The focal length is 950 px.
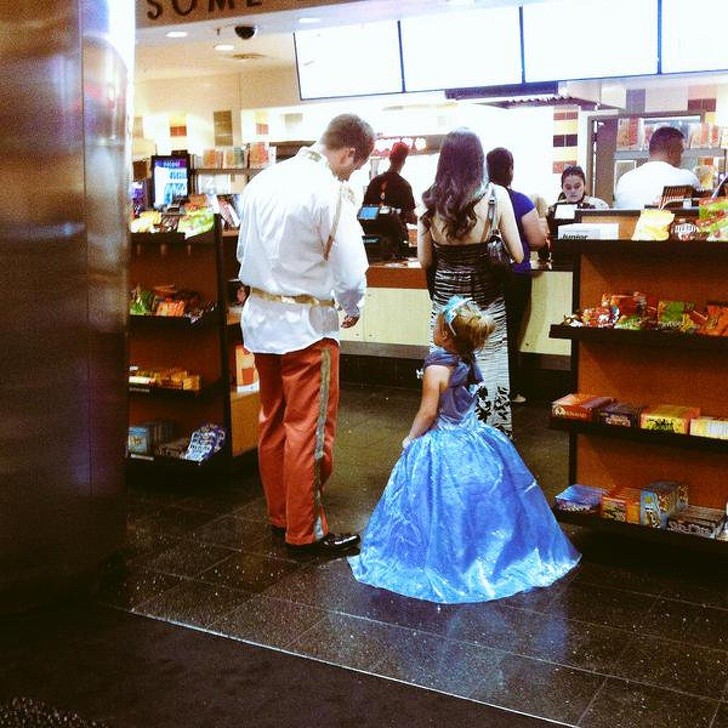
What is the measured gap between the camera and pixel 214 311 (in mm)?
5086

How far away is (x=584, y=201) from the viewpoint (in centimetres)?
764

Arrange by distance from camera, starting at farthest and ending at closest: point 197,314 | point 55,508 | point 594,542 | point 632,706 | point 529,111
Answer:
point 529,111 → point 197,314 → point 594,542 → point 55,508 → point 632,706

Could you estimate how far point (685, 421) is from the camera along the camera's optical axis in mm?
3795

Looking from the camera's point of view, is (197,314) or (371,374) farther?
(371,374)

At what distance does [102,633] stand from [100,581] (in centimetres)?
42

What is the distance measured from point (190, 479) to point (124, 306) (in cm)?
177

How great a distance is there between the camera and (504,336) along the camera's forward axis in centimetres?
502

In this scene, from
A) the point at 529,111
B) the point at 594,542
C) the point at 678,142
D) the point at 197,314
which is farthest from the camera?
the point at 529,111

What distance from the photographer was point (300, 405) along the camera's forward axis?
416 centimetres

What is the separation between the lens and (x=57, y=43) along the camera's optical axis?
3188 mm

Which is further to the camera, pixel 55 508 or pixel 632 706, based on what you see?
pixel 55 508

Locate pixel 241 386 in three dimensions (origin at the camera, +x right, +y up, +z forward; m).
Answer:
(-0.70, -0.13, 5.45)

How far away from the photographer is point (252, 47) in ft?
35.4

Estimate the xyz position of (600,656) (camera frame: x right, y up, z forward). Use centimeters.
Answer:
(81, -101, 327)

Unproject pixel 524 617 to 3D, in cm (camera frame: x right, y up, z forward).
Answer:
(61, -96, 359)

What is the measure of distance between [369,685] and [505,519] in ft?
3.37

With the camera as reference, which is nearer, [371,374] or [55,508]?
[55,508]

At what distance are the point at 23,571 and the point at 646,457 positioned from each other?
2.62 meters

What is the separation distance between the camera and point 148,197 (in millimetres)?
5727

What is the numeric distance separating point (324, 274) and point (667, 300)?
4.82 feet

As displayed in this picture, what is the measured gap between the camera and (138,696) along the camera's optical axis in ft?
10.1

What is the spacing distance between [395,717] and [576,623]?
93cm
